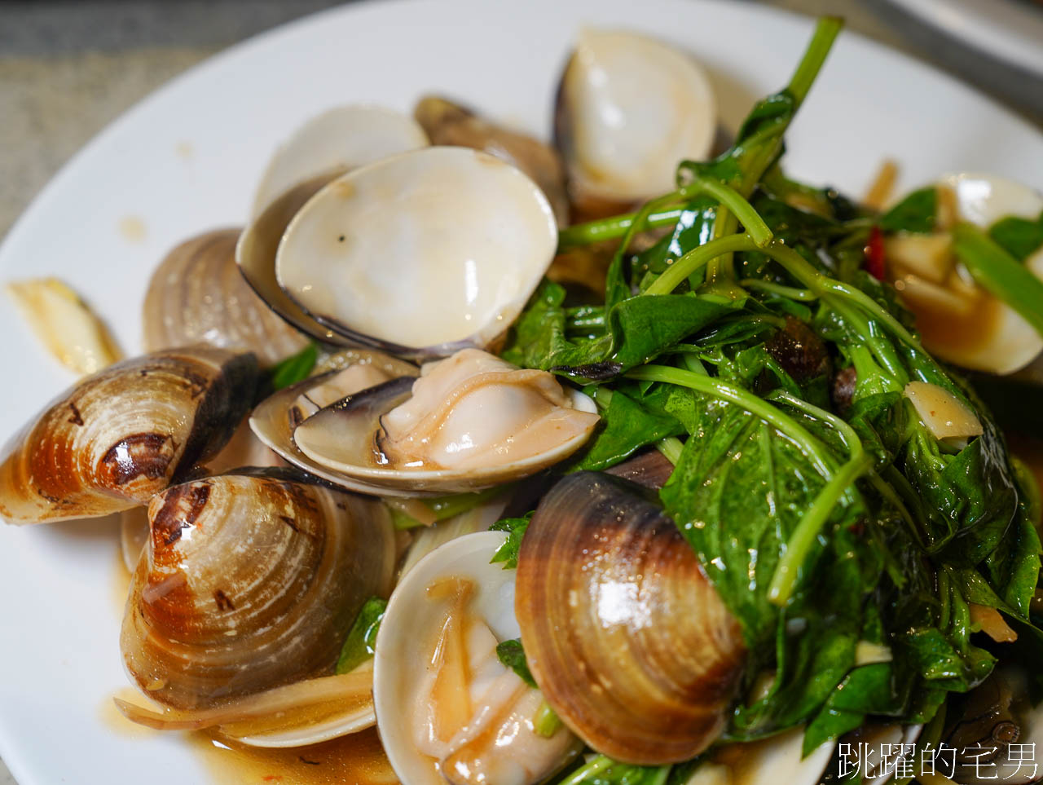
Query: Determine the physical width of the garlic slice at (65, 324). Roughly is fine.
Result: Approximately 0.01 m
Query: How long is the cooked clam at (451, 426) at its longest point? Roughly is fine.
Result: Approximately 0.05 m
Query: Please estimate the real-world length of the brown striped shell at (625, 624), taking its longest visible dimension. Roughly is fine.
Result: Approximately 0.04 m
Query: What's the camera depth reading for the cooked clam at (451, 426)? Roughly is fine.
Result: Approximately 0.18 m
Query: how long is the garlic slice at (65, 324) actually, not in the image
Roughly is fine.
Result: Approximately 0.02 m
Query: Depth estimate for the garlic slice at (65, 324), please. Roughly is fine.
Result: Approximately 0.22 m
